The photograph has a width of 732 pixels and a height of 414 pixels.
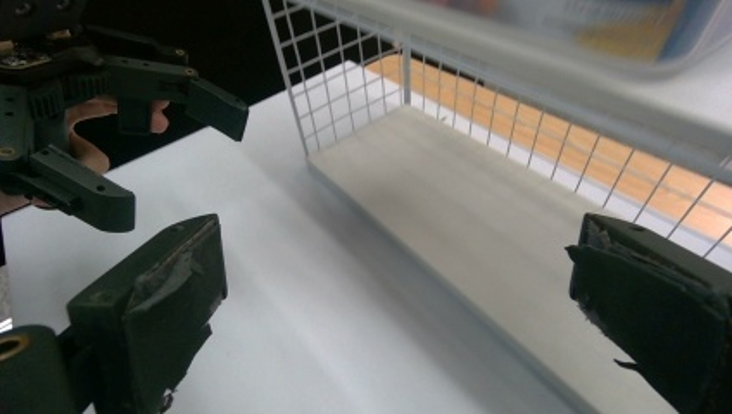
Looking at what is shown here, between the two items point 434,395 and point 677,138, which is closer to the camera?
point 677,138

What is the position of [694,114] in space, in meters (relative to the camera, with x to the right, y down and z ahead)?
(0.098, -0.027, 0.111)

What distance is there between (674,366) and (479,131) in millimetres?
392

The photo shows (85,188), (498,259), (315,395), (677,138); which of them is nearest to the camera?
(677,138)

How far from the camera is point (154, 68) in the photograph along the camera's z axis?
0.213 meters

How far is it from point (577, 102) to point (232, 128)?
189 mm

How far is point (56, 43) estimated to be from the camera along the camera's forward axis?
18.3 centimetres

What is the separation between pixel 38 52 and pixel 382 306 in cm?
25.9

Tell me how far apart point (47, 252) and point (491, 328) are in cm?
42.9

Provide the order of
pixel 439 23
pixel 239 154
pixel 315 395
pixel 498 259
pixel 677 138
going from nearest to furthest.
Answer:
pixel 677 138
pixel 439 23
pixel 315 395
pixel 498 259
pixel 239 154

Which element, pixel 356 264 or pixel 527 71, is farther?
pixel 356 264

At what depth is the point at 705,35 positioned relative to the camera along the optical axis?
0.114 m

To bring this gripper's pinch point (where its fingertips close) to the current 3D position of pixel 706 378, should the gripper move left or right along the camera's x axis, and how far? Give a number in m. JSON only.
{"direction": "right", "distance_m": 0.049}

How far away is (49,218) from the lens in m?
0.413

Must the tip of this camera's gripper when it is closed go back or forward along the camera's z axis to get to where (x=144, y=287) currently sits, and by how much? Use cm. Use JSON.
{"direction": "back", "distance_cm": 4.9}

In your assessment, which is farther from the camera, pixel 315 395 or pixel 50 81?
pixel 315 395

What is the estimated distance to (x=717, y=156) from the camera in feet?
0.361

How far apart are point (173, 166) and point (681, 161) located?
18.78 inches

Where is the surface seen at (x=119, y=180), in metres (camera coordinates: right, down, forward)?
(-0.295, -0.032, 0.448)

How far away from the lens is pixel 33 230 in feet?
1.314

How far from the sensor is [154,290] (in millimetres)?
66

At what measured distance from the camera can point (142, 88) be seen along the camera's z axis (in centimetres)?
21.2

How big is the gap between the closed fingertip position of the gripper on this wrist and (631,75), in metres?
0.095

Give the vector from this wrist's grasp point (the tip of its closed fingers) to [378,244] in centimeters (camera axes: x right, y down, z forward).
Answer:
(0.4, 2.8, 23.2)

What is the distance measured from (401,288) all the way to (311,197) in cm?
14.3

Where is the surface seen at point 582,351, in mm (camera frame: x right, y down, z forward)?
(144, 96, 247)

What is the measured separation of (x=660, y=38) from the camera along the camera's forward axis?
0.115 metres
